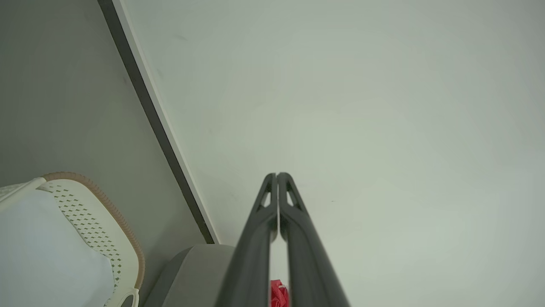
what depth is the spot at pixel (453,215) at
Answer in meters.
0.781 m.
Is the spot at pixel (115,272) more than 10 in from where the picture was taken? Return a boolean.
True
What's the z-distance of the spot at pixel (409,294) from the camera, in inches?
43.1 in.
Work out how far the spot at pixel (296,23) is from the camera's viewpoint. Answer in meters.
0.513 m.
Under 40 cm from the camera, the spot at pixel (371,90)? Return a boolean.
False
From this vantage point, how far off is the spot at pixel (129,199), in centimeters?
59.3 cm.
